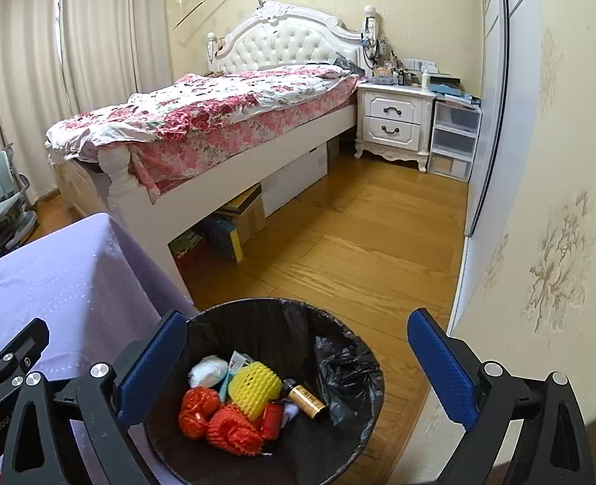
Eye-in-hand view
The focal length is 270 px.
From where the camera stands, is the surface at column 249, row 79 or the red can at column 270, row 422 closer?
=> The red can at column 270, row 422.
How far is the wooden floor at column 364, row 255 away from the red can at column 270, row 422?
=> Around 91 cm.
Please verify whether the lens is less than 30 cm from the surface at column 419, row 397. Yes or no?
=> No.
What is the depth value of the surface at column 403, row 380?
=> Around 68 cm.
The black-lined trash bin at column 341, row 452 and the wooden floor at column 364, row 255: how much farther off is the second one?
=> Around 90 cm.
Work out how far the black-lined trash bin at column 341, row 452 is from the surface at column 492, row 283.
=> Around 38 cm.
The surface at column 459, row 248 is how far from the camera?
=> Around 110 cm.
